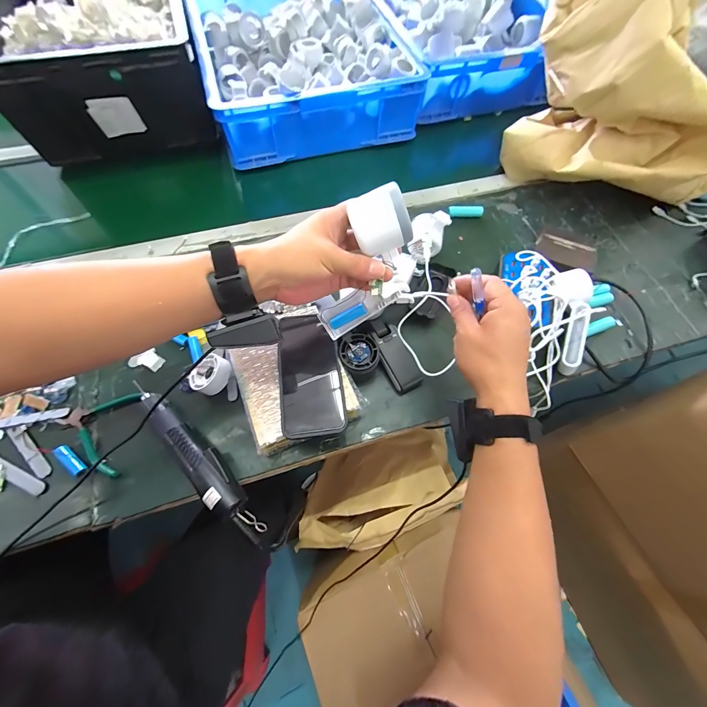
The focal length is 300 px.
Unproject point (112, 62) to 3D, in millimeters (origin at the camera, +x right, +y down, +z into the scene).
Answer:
(-399, -482, 504)

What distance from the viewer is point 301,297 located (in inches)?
13.18

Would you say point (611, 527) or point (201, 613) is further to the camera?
point (611, 527)

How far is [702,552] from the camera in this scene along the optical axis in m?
0.68

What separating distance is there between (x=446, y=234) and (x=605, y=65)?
315mm

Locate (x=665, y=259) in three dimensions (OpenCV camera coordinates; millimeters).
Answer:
(576, -173, 563)

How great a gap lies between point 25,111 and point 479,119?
3.004 feet

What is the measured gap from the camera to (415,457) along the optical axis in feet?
2.28

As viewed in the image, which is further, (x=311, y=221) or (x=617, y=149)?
(x=617, y=149)

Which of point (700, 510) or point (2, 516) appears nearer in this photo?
point (2, 516)

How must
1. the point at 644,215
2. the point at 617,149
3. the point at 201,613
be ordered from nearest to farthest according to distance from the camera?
the point at 201,613
the point at 617,149
the point at 644,215

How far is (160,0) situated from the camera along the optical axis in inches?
26.93

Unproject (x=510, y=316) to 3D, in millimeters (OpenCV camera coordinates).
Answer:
(155, -37, 300)

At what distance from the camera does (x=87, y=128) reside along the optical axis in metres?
0.58

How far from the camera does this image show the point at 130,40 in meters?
0.51

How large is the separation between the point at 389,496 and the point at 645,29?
2.784 ft

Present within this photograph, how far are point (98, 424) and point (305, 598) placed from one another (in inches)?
20.19

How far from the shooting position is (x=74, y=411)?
41.1cm

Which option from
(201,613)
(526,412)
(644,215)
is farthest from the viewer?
(644,215)

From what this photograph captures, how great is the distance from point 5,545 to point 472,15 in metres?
1.35

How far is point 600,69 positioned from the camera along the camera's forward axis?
0.47 m

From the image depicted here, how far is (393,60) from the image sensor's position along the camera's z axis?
58.5 cm

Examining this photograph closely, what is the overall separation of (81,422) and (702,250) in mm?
1071
